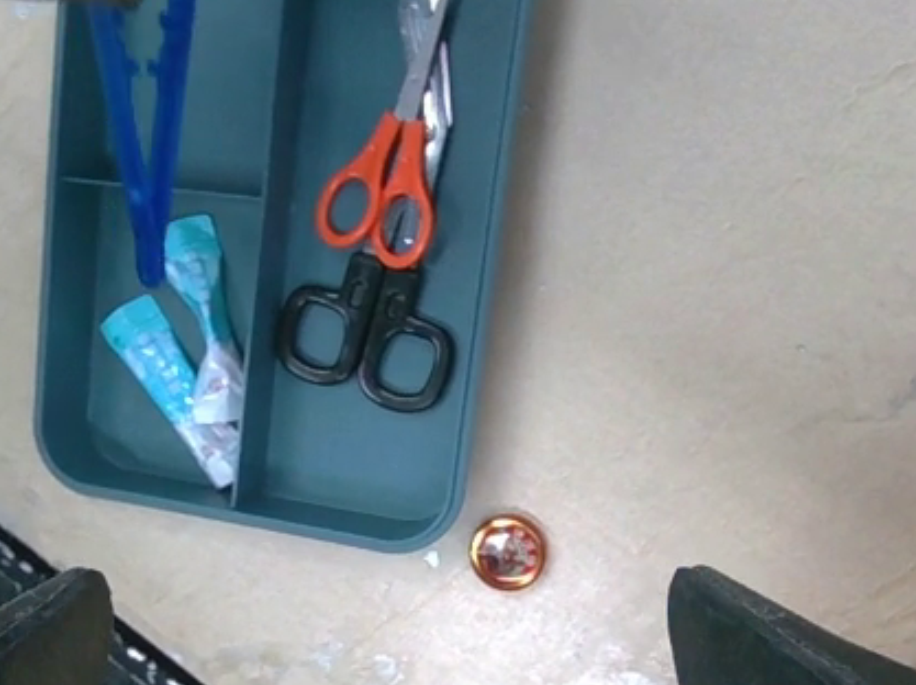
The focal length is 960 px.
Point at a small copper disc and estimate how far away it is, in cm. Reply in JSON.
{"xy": [506, 543], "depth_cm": 32.8}
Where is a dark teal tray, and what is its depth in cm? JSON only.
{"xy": [350, 466], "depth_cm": 34.0}
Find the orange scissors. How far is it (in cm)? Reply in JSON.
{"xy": [383, 174], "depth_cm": 31.5}
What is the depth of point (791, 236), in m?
0.293
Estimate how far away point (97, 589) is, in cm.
14.6
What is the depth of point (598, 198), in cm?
30.6
